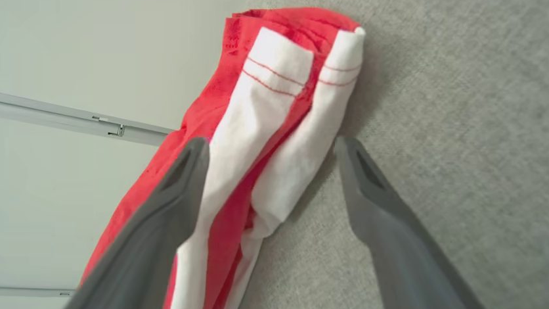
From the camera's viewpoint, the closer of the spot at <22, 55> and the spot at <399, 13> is the spot at <399, 13>.
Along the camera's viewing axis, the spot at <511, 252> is 0.08 m out.
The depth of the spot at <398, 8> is 0.11 m.
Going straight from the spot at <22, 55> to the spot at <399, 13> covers 0.72 m.
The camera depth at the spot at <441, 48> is 0.10 m.
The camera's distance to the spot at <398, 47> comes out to 0.11 m.
